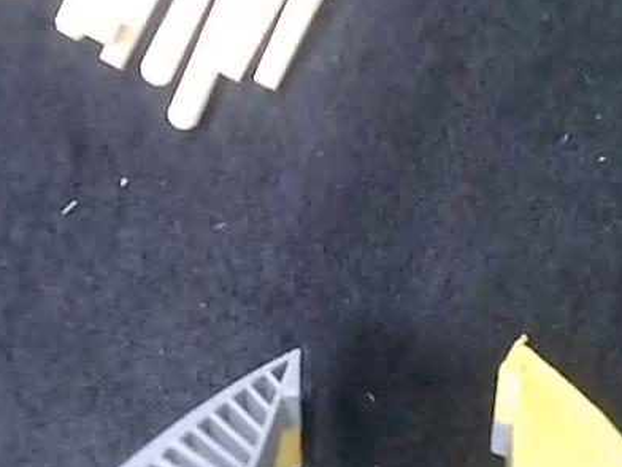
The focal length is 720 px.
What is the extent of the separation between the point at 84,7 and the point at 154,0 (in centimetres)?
1.3

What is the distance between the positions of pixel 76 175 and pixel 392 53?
64mm

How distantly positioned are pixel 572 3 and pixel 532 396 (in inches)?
2.68

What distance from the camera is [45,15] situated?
0.468 feet

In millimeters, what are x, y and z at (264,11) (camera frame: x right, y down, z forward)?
(-8, -39, 131)

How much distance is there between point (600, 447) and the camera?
0.315 ft

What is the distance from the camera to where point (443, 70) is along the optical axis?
0.423 feet

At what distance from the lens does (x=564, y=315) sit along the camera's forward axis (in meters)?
0.12

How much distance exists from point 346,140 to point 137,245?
44mm

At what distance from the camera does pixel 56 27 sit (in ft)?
0.47

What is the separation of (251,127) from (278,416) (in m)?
0.05

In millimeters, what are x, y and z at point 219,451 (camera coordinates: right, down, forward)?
(-13, 31, 102)

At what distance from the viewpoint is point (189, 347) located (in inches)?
5.36

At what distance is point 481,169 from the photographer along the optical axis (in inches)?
5.02

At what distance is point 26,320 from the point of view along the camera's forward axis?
0.14 metres

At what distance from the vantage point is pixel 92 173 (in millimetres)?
140

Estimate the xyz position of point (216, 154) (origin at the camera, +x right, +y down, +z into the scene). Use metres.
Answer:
(-0.018, -0.015, 0.136)

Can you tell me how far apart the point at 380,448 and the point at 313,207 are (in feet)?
0.15
